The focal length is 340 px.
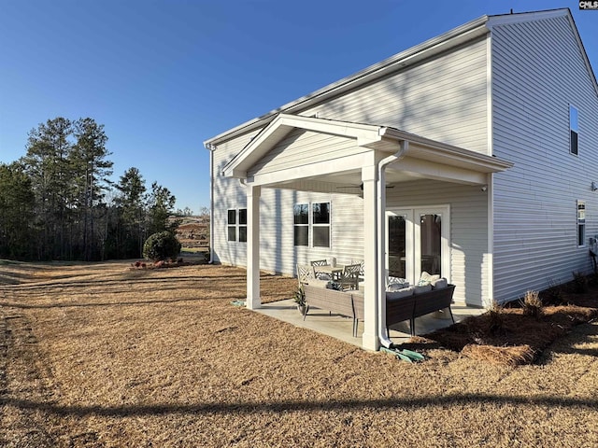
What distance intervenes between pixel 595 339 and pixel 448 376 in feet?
10.3

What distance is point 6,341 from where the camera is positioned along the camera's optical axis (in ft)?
17.5

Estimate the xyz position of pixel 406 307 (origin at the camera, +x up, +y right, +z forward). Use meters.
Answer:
(-1.28, 1.65, 5.27)

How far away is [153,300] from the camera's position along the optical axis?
8.48 meters

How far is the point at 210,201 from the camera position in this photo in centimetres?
1714

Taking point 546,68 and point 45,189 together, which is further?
point 45,189

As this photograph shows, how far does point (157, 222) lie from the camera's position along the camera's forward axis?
22.6 metres

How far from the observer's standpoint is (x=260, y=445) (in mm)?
2703

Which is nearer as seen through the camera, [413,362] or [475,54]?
[413,362]

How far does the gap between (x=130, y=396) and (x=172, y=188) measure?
22.9m

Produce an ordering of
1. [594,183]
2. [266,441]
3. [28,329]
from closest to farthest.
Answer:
[266,441] < [28,329] < [594,183]

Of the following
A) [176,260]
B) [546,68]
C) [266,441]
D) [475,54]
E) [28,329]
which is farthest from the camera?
[176,260]

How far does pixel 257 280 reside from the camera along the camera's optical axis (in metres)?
7.49

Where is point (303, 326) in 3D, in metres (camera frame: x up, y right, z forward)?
(-1.80, 0.07, 6.07)

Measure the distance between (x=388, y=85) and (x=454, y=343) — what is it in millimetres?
7138

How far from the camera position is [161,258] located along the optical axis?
16.7 meters

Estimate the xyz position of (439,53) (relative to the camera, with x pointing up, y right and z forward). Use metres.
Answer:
(4.12, 3.39, 8.32)

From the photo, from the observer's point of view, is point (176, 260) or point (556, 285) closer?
point (556, 285)

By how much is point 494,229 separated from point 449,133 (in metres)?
2.47

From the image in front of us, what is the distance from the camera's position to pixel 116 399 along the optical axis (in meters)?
3.46

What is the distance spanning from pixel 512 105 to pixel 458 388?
7.20 metres

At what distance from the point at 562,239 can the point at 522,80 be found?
16.7 feet

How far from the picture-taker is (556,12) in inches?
376
